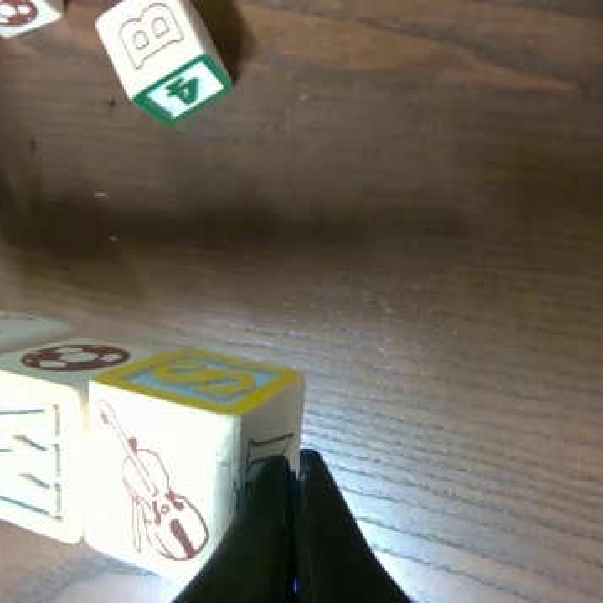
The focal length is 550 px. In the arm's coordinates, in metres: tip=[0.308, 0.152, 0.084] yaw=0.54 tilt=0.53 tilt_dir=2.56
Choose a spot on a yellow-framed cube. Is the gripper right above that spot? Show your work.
Yellow-framed cube: pixel (173, 453)
Where the gripper would land: (346, 413)
Offset right in the image ≈ -0.012 m
Offset up in the image ≈ 0.011 m (as if seen from straight overhead; perspective puts the point's pixel below the landing spot)
Image right, in the arm's axes = (cos(yaw), sin(yaw)) = (cos(0.54), sin(0.54)) = (0.858, 0.514)
Image up, in the arm's axes = (-sin(yaw), cos(yaw)) = (-0.514, 0.858)
Move = offset right × image right + offset up × image up = -0.012 × (0.858, 0.514) + 0.011 × (-0.514, 0.858) = (-0.016, 0.003) m
New position = tip + move = (0.308, 0.152) + (-0.016, 0.003) = (0.292, 0.155) m
Distance to move = √((-0.016)² + 0.003²) = 0.016 m
Lined up (within 0.02 m)? 0.016 < 0.02, so yes
